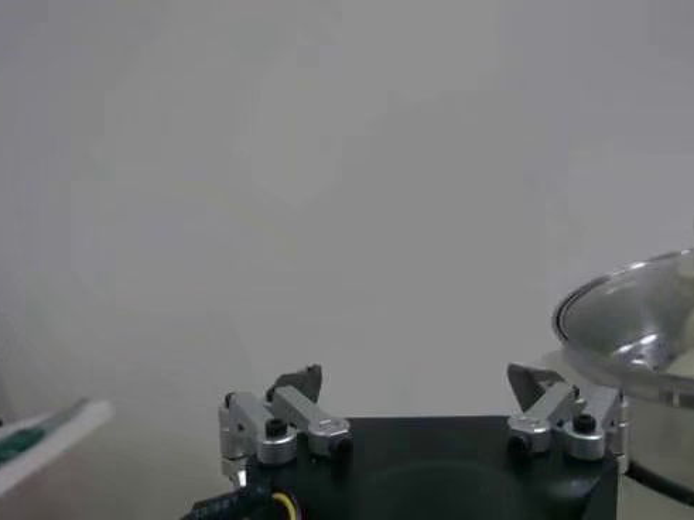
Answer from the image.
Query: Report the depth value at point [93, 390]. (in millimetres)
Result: The estimated depth of point [93, 390] from the camera is 690 mm.
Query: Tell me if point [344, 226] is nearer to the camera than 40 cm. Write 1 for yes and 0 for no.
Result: 0
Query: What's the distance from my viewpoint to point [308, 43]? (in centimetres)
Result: Measured from the camera, point [308, 43] is 59.4 cm away.
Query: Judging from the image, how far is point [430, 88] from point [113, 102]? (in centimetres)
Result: Taking depth into account, point [430, 88] and point [113, 102] are 41.5 cm apart.
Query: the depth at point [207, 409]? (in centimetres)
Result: From the lens, point [207, 409] is about 67.0 cm away.
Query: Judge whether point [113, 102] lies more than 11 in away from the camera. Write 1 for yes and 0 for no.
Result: 1
